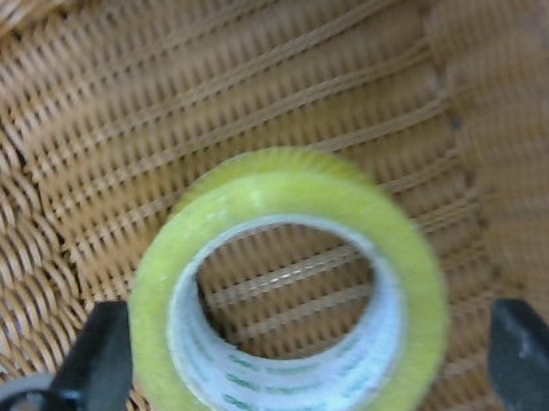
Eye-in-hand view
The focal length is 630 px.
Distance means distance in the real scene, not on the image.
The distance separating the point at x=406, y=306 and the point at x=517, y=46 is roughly 9.6 centimetres.
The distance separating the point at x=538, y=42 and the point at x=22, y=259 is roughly 21.0 centimetres.
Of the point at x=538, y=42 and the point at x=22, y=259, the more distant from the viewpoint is the point at x=22, y=259.
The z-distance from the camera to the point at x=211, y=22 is 24.5 centimetres.
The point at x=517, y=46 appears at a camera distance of 20.5 centimetres.
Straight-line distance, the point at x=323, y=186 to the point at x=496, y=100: 7.2 centimetres.
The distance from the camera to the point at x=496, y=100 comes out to 22.5 centimetres.
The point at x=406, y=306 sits 22.1 centimetres from the camera.
